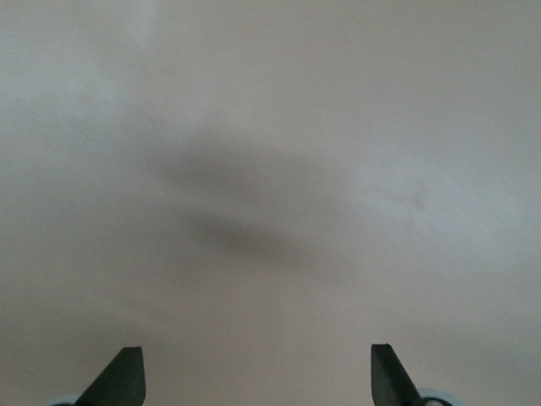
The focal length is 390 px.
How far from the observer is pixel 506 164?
321mm

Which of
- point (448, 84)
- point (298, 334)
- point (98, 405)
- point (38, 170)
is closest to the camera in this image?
point (98, 405)

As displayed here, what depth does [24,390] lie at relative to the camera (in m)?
0.398

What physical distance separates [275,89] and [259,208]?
108 millimetres

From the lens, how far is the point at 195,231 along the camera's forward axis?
36.3 cm

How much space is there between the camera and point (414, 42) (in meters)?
0.326

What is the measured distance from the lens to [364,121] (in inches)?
13.21

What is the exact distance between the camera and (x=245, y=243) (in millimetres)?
357

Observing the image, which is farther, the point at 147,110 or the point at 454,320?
the point at 147,110

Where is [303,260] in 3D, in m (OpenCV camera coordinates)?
(0.030, 0.053, 0.351)

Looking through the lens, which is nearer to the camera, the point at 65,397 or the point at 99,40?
the point at 99,40

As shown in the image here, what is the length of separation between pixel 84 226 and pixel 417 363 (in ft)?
1.114

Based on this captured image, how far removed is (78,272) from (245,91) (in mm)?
239

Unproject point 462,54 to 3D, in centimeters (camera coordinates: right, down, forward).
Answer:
(16.3, -12.6, 32.1)

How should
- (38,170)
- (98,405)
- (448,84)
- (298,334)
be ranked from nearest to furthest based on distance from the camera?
(98,405), (448,84), (298,334), (38,170)

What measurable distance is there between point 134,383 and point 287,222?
8.89 inches

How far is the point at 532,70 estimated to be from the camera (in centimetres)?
31.4

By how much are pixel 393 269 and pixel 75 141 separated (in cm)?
32.0

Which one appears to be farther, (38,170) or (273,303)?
(38,170)

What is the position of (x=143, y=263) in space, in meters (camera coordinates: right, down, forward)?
(-0.121, 0.058, 0.372)

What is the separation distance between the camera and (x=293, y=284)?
353mm

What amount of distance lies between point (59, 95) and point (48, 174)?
0.249 feet

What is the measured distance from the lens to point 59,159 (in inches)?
14.82
